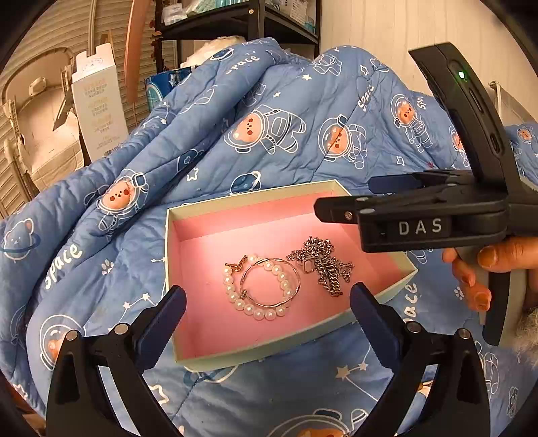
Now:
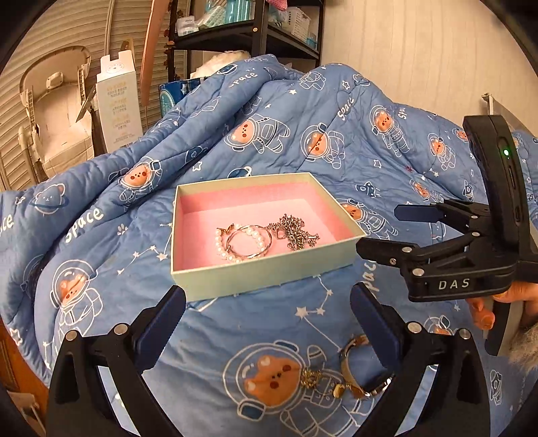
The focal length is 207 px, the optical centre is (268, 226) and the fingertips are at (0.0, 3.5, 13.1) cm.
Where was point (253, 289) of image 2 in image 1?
[281, 350]
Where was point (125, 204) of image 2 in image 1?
[107, 233]
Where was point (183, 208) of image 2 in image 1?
[178, 235]
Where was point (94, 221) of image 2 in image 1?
[72, 260]
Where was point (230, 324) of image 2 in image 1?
[258, 396]
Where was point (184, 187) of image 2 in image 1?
[177, 210]
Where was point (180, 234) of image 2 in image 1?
[177, 274]
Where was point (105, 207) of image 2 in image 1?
[83, 241]
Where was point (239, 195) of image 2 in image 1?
[249, 213]
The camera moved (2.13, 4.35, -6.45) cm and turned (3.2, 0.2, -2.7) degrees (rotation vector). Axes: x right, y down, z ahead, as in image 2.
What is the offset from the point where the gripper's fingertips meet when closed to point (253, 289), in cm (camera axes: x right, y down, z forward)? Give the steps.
Match in image 1: (281, 350)
Lens distortion: too large to triangulate
Estimated depth ≈ 20.0 cm
Right of the camera ≈ -1.6 cm
Down from the camera ≈ 6.3 cm
Offset = (right, down, depth) - fingertips = (-1.6, 6.3, 20.0) - (0.0, 3.5, 13.1) = (-1.6, 2.8, 6.9) cm
Between the fingers? no
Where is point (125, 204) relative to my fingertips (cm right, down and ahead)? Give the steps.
Match in image 1: (107, 233)
Lens distortion: too large to triangulate
Estimated depth ≈ 26.1 cm
Right of the camera ≈ -22.0 cm
Down from the camera ≈ -3.3 cm
Offset = (right, down, depth) - fingertips = (-22.0, -3.3, 26.1) - (0.0, 3.5, 13.1) = (-22.0, -6.8, 13.0) cm
Between the fingers? no
